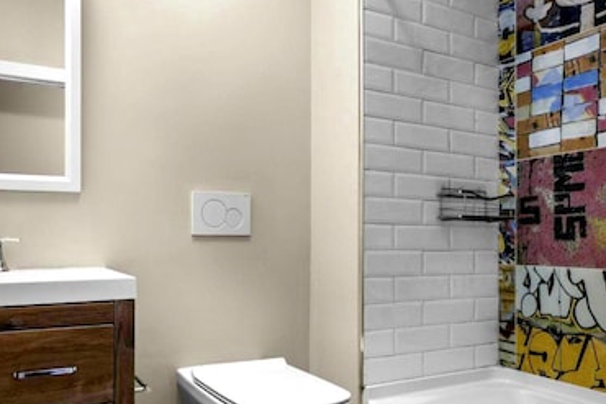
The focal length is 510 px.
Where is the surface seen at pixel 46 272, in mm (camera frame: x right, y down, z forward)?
(-808, 221, 1495)

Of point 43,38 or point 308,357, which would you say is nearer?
point 43,38

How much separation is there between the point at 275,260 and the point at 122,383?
0.92 meters

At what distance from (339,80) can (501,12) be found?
2.78 feet

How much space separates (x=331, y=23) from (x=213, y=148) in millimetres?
701

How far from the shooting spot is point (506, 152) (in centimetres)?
231

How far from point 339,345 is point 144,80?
4.11 ft

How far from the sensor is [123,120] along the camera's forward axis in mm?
1783

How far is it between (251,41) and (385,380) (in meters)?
1.43

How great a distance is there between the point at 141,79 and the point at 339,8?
829 mm

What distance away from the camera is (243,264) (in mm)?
1989

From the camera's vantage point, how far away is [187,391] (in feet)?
5.59

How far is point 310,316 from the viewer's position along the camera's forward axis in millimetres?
2149

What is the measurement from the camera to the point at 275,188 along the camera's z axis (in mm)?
2092

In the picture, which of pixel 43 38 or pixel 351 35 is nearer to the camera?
pixel 43 38

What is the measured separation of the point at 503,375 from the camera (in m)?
2.24

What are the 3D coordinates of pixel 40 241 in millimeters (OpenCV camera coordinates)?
(-881, 130, 1594)

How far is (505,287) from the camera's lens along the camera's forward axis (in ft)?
7.53

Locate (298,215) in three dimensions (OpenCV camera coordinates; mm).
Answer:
(-25, 59, 2142)

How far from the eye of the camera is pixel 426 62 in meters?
2.14
